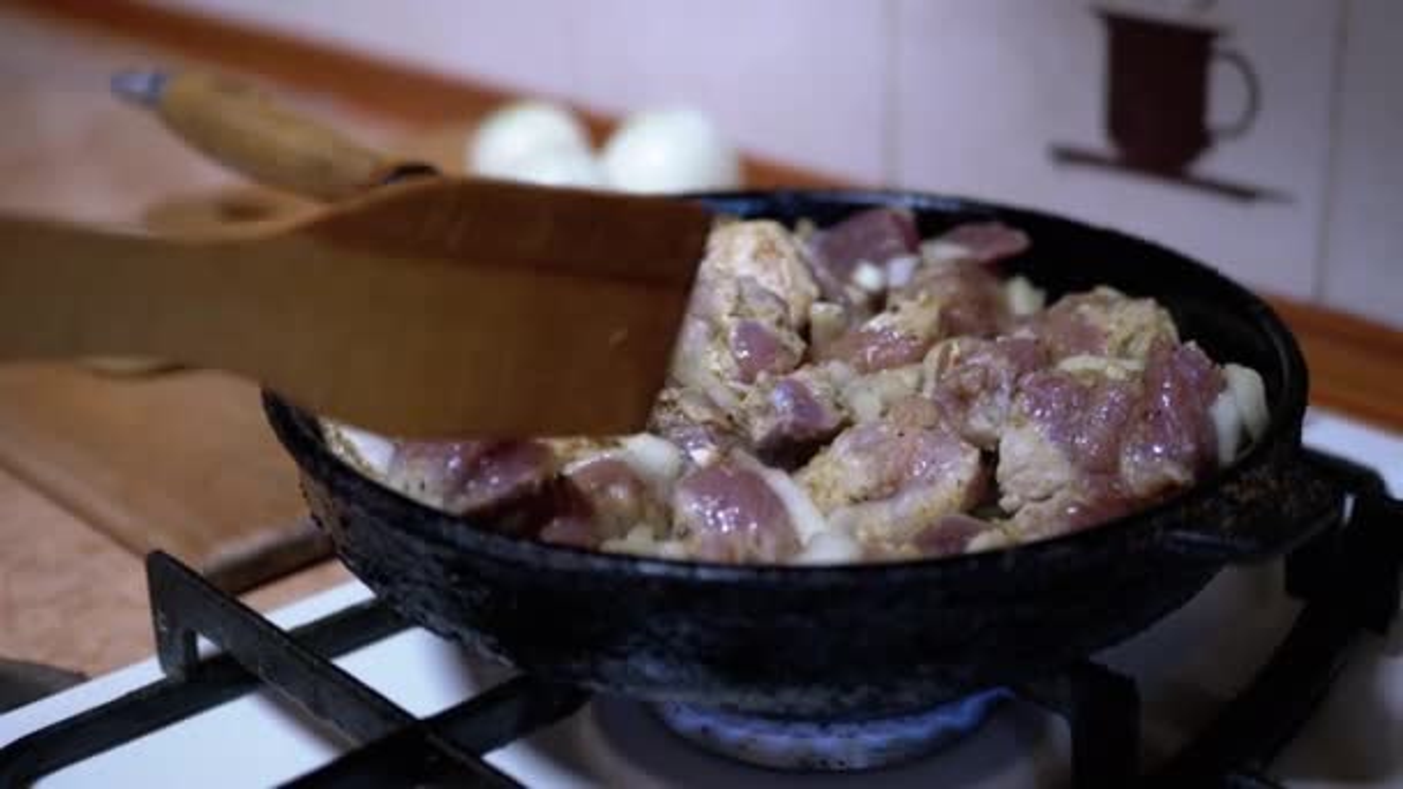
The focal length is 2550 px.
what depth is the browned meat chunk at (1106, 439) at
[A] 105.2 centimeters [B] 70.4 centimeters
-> [B] 70.4 centimeters
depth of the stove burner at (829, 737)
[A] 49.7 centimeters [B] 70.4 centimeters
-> [B] 70.4 centimeters
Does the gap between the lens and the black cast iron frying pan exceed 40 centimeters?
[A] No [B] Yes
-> [B] Yes
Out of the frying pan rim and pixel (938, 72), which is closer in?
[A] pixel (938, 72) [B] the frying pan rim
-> [B] the frying pan rim
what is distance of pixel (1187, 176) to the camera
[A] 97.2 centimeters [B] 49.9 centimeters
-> [A] 97.2 centimeters
